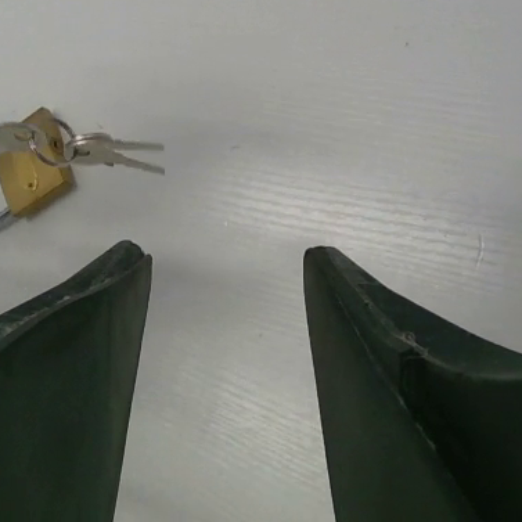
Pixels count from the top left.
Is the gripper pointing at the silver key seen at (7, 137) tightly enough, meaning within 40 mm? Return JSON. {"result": false}
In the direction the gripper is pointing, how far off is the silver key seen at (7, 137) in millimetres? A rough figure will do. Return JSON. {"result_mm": 55}
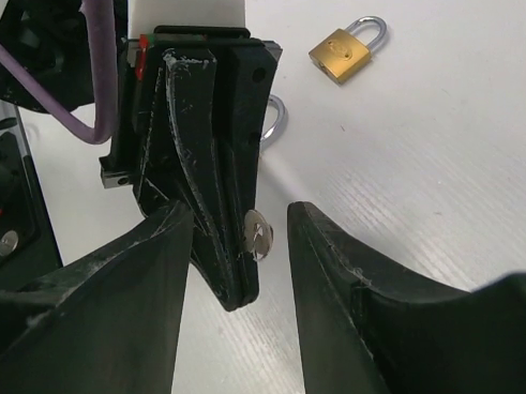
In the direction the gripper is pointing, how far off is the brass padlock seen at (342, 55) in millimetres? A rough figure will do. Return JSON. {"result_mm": 240}
